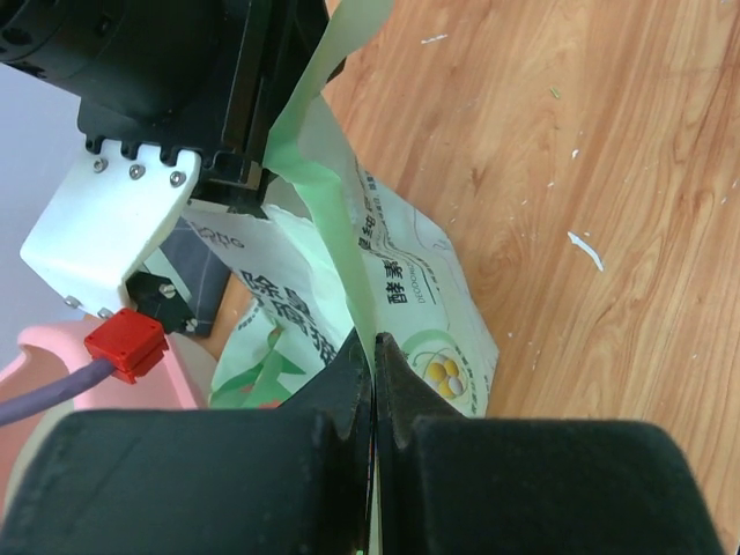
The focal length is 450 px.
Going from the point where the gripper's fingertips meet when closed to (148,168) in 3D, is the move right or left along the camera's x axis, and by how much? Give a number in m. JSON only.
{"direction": "left", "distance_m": 0.082}

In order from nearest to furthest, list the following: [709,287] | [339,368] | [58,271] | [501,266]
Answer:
[339,368] < [58,271] < [709,287] < [501,266]

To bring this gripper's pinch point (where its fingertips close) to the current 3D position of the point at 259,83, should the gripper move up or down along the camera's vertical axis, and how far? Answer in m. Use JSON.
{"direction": "up", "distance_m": 0.091}

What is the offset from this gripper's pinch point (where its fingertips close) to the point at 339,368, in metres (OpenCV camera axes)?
(-0.008, 0.001, -0.045)

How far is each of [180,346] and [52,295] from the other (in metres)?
0.326

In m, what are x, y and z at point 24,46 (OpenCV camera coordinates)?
(-0.090, -0.060, 0.114)

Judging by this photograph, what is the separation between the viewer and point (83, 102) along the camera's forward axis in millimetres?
170

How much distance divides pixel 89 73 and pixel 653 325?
0.946 ft

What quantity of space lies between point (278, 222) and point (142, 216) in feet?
0.153

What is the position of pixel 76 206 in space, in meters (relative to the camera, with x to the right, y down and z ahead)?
(-0.110, -0.027, 0.163)

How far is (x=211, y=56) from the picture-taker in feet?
0.491

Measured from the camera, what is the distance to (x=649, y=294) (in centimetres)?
26.4

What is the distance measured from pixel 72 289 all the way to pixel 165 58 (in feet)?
0.287

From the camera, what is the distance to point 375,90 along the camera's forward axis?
432 millimetres

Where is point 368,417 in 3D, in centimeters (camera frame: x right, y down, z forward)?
(-0.2, 2.5, 8.4)

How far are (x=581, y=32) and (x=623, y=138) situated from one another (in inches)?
3.86

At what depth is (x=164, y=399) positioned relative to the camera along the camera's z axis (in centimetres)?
33.4

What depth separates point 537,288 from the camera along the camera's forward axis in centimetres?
30.0

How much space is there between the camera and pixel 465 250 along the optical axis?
0.335 m

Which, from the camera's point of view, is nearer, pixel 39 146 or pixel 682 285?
pixel 682 285

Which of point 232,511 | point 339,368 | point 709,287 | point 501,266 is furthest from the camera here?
point 501,266

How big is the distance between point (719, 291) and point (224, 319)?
40.6cm

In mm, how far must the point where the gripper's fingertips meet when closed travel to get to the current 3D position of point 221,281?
353

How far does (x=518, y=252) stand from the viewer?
1.029 feet

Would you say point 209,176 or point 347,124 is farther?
point 347,124

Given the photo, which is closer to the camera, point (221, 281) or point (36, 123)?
point (221, 281)

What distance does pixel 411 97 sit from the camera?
0.406 metres
